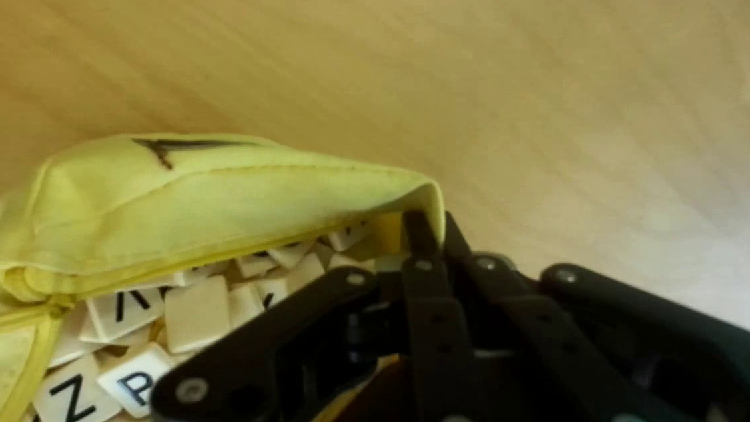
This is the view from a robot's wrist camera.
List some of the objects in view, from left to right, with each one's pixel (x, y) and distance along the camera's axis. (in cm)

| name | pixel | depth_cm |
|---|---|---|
| white letter tile | [72, 393] | 14.6 |
| white letter tile | [115, 315] | 14.8 |
| white letter tile | [258, 263] | 16.0 |
| white letter tile | [288, 256] | 16.0 |
| white letter tile | [340, 241] | 16.3 |

